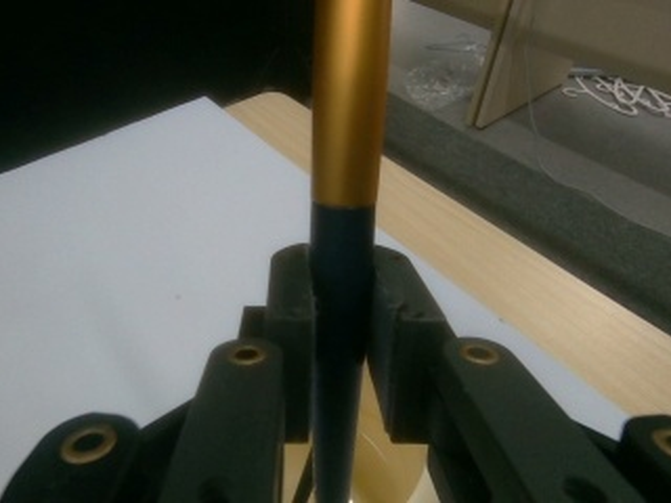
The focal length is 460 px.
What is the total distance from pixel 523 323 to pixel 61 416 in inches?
12.55

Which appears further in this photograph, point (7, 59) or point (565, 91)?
point (565, 91)

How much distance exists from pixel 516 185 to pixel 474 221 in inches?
47.95

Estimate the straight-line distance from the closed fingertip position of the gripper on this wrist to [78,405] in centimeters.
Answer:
23.1

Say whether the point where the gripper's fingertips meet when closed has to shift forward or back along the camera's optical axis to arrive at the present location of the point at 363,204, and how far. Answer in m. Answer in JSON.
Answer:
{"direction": "back", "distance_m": 0.026}

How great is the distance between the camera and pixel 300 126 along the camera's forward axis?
20.18 inches

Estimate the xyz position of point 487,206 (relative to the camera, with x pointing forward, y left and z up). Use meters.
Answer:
(1.591, -0.507, 0.152)

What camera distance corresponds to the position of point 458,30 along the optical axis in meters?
2.242

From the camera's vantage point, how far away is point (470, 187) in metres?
1.644

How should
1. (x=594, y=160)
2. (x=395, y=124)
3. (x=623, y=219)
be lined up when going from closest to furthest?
(x=623, y=219) < (x=594, y=160) < (x=395, y=124)

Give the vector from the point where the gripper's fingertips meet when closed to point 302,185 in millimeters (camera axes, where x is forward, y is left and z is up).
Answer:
(301, 28, 67)

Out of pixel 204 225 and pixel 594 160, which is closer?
pixel 204 225

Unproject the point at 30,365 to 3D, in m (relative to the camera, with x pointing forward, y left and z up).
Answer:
(0.276, 0.198, -0.074)

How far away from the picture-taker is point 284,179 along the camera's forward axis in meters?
0.419

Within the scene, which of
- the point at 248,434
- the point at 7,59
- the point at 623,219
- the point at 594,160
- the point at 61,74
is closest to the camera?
the point at 248,434

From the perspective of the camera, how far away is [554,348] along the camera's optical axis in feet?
1.110

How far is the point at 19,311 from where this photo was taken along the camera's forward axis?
0.996 ft

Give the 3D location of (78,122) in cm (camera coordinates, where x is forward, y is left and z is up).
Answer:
(47.0, 28.0, 14.1)

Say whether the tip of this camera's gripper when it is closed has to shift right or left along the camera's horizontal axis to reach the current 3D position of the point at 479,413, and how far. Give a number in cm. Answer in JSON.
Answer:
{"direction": "right", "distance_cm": 2.0}

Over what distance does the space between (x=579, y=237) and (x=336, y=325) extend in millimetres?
1478

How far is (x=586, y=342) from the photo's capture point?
1.130 feet

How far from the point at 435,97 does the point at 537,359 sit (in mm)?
1663

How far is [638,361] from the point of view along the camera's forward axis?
337 millimetres

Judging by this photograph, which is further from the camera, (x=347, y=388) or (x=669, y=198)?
(x=669, y=198)

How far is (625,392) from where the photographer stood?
0.319m

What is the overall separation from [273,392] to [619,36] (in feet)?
5.138

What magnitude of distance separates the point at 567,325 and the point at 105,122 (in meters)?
0.498
